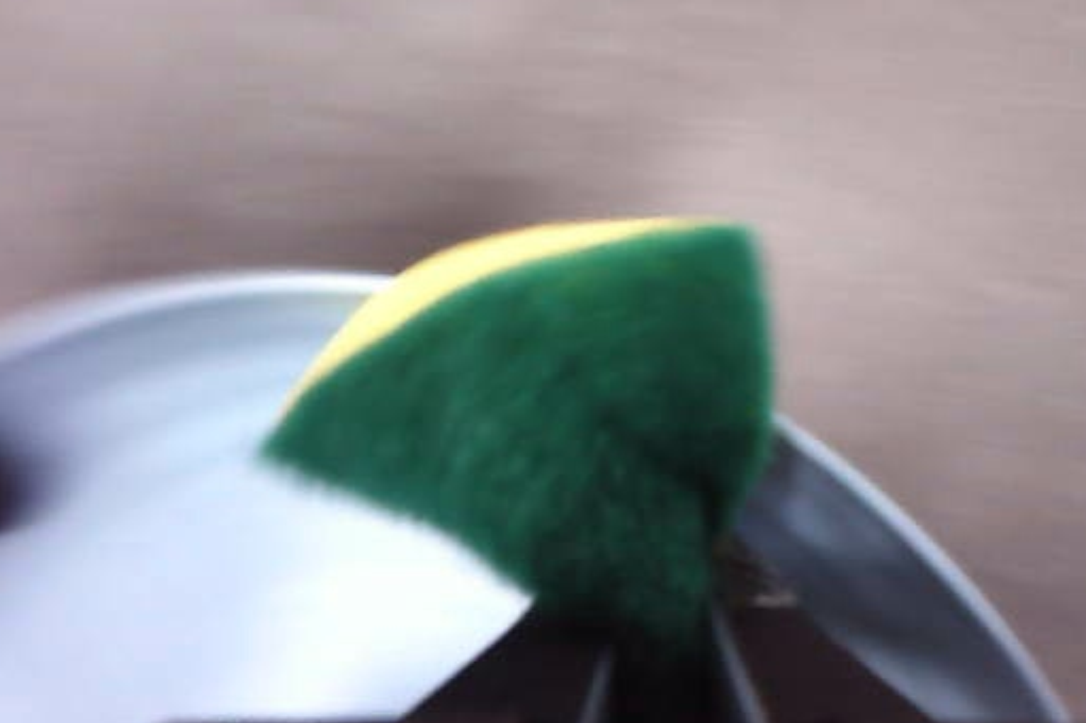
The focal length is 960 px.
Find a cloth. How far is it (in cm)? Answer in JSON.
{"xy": [570, 422], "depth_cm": 9.9}
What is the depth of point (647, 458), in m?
0.102
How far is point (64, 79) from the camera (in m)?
0.351
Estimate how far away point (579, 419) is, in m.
0.099
